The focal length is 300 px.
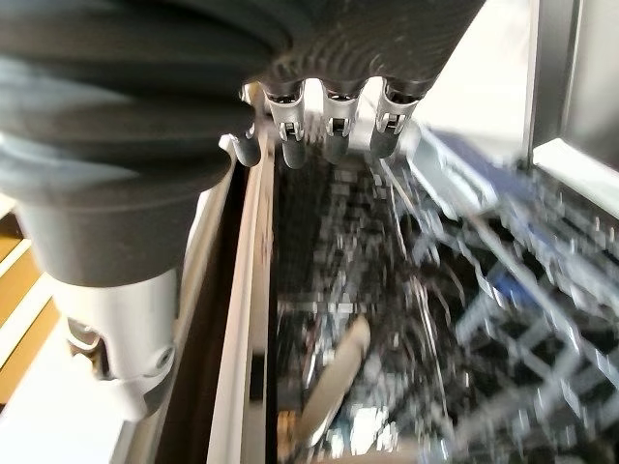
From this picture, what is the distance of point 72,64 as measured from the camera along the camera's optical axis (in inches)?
1.95

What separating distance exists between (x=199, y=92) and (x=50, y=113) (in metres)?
0.026

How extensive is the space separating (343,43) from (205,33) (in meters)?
0.036

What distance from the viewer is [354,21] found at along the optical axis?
2.77 inches

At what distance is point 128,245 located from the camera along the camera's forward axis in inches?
2.46

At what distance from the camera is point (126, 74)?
53mm

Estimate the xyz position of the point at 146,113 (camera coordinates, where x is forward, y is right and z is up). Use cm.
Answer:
(5.5, -2.7, 2.4)

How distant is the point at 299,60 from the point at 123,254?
0.063 meters

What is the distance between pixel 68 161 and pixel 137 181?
0.011 m

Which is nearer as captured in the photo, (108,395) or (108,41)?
(108,41)

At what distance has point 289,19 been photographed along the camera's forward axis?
0.204 ft

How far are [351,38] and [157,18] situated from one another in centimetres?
4.6

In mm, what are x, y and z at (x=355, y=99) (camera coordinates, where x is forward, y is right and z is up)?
(139, 27, 67)

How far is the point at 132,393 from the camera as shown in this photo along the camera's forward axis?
93mm

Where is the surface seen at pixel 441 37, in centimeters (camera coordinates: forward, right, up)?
(7.9, 3.8, 5.4)

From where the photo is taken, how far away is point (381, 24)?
7.2 cm

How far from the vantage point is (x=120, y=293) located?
69 mm

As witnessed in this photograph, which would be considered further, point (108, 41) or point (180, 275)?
point (180, 275)

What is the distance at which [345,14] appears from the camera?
68mm
